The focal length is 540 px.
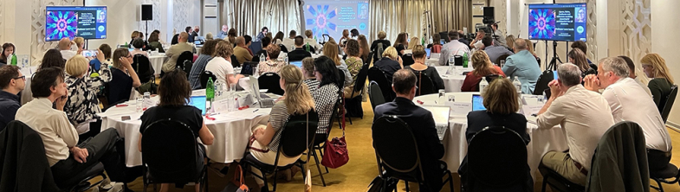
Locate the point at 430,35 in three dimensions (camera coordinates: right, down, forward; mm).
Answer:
(3085, -2061, 18453)

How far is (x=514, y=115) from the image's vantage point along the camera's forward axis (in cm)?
307

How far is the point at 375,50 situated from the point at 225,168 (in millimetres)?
7665

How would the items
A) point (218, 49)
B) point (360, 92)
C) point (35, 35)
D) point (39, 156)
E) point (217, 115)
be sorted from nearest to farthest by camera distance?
point (39, 156), point (217, 115), point (218, 49), point (360, 92), point (35, 35)

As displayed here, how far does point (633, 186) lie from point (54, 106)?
3.95m

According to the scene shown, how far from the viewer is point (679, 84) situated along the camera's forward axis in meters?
6.48

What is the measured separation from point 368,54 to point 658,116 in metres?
7.21

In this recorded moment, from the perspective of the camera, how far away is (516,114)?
10.1ft

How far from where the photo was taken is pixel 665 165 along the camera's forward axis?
3.55 metres

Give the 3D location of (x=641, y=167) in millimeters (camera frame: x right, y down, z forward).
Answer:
(1651, 391, 2951)

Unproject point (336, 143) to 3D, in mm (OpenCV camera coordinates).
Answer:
(-29, 388, 4434)

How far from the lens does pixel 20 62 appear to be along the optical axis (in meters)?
7.23

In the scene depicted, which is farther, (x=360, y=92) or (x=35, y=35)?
(x=35, y=35)

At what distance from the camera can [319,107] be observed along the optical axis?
4352 millimetres

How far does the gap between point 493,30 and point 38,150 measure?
35.7ft

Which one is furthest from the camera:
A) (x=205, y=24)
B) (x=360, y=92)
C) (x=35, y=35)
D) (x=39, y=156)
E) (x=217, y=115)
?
(x=205, y=24)

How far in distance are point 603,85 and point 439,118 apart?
1207 millimetres

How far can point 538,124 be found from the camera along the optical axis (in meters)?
3.39

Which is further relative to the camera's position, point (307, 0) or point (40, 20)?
point (307, 0)

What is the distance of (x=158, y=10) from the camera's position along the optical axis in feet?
49.8

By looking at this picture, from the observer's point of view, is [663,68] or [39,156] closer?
[39,156]

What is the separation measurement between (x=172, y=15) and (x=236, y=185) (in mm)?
13189

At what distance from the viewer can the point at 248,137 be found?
158 inches
